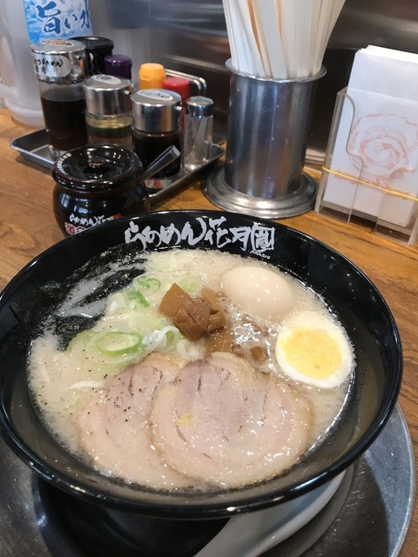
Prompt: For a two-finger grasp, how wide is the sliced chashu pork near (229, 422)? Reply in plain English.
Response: Roughly 8.7 cm.

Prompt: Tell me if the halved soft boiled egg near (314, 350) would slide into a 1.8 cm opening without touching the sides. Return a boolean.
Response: false

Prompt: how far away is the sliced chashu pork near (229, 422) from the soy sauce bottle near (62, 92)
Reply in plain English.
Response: 35.8 cm

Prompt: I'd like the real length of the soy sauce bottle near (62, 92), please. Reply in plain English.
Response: About 9.7 cm, I think.

